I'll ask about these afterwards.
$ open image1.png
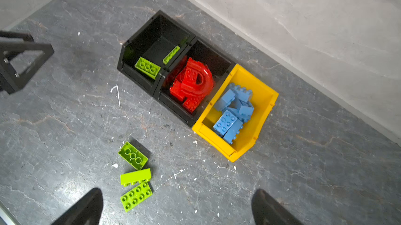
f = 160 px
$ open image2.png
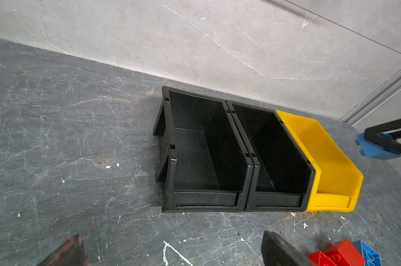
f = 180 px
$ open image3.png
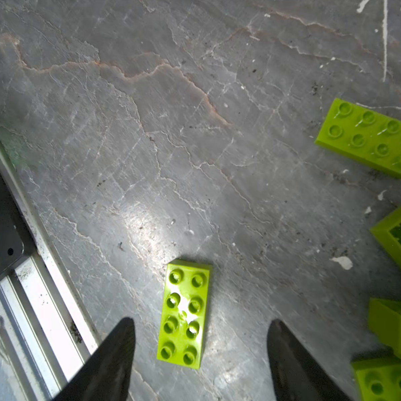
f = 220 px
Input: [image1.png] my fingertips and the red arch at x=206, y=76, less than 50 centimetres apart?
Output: yes
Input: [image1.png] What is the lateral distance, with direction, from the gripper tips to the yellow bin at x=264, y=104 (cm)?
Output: right: 20.9 centimetres
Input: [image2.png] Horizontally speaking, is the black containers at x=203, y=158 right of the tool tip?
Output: yes
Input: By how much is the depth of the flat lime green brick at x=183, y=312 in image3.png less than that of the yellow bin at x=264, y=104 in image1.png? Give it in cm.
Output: 21.8 centimetres
